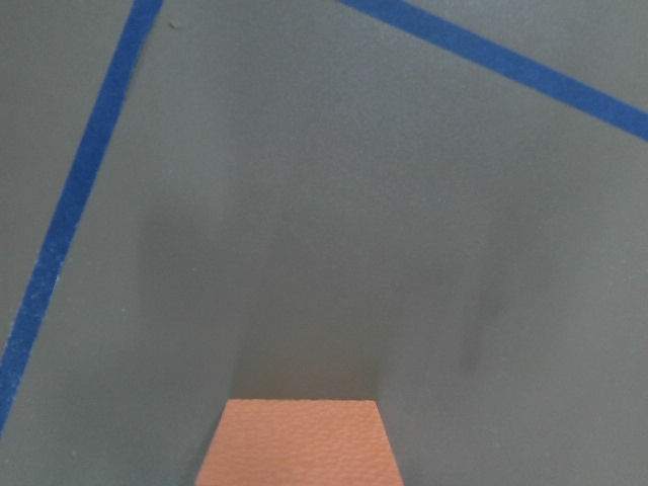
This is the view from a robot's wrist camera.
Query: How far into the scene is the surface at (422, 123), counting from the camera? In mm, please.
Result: It's about 183 mm away.
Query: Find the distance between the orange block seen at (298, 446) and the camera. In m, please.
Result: Roughly 0.155 m.
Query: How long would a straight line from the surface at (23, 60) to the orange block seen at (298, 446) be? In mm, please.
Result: roughly 171 mm
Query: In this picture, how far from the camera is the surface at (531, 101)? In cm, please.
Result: About 18.5 cm.
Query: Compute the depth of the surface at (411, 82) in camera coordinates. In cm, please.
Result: Around 18.2 cm.
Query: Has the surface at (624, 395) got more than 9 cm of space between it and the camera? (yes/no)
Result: yes
